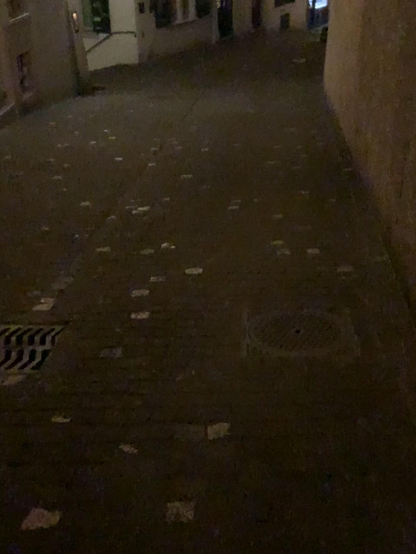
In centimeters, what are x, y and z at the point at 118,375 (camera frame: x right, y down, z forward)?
(-37, 41, 294)

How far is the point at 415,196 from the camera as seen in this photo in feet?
10.6

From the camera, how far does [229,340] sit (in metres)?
3.21

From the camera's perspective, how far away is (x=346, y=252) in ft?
13.7

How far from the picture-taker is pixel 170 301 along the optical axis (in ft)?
12.1

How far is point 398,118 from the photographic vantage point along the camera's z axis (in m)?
3.82

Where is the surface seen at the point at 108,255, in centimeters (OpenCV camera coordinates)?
(-63, -14, 439)

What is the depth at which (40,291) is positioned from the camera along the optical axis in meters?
3.89

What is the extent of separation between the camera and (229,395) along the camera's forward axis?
8.94ft

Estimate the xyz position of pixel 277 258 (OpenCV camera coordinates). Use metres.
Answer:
(0.42, -0.11, 4.17)

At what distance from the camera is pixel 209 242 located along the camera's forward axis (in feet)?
14.8

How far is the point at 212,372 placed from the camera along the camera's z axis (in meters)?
2.92
